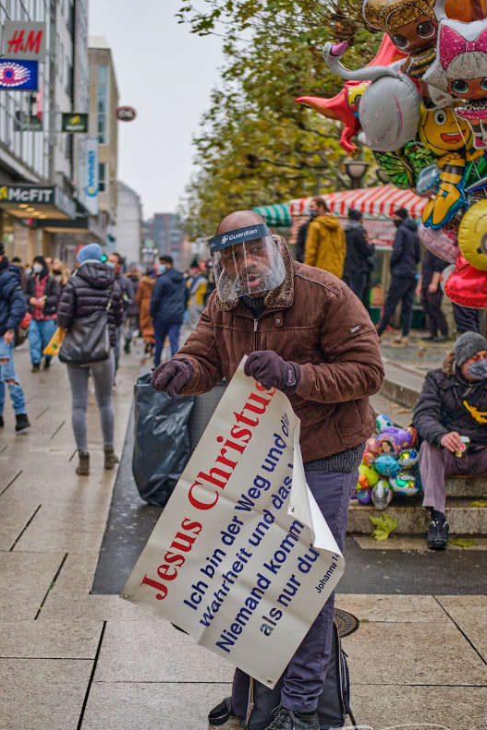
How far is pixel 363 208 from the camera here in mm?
14206

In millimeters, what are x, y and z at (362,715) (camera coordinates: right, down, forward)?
(455, 1341, 3653)

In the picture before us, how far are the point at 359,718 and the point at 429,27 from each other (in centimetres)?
369

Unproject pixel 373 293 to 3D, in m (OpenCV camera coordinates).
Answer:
(3.06, -1.69, 22.65)

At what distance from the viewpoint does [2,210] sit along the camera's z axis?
33056 mm

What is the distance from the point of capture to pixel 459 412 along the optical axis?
622 cm

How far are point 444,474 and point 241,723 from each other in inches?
122

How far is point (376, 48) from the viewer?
9.37 m

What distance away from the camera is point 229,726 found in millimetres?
3561

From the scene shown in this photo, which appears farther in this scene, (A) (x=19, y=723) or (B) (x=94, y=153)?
(B) (x=94, y=153)

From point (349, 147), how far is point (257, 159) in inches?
458

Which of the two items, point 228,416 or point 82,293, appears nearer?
point 228,416

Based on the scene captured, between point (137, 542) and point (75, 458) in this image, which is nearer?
point (137, 542)

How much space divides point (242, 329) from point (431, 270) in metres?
11.7

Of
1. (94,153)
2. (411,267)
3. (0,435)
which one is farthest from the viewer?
(94,153)

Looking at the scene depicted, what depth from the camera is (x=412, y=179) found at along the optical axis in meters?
6.64

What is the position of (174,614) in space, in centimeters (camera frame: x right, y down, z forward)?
(-25, 91, 350)

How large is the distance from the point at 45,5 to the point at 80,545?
2316 cm

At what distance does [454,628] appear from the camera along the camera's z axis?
461cm

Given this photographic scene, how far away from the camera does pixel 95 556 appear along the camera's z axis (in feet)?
18.6

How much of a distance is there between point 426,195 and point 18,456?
4.25m

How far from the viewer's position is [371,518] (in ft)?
20.6

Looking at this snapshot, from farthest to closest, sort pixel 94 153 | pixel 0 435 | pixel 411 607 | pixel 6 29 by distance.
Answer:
1. pixel 94 153
2. pixel 6 29
3. pixel 0 435
4. pixel 411 607
